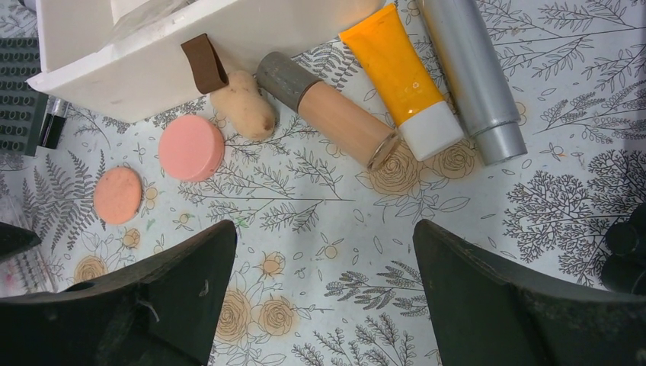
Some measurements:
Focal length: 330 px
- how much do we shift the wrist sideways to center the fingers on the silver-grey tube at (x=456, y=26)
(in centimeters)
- 8.4 cm to the right
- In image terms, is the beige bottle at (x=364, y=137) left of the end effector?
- no
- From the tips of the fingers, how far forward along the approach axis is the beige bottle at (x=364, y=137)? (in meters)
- 0.082 m
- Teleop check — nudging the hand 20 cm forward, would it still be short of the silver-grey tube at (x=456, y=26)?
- no
